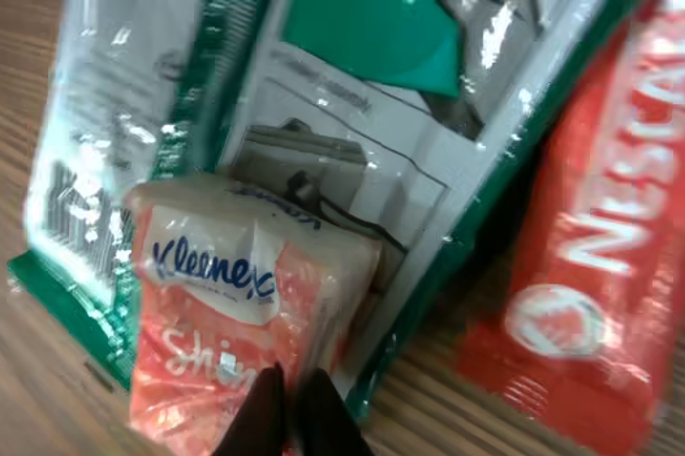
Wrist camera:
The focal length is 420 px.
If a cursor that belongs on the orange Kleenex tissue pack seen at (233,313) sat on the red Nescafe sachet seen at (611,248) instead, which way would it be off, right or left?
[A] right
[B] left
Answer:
A
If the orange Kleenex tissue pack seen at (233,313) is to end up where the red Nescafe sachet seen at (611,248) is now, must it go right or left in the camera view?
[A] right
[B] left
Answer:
A
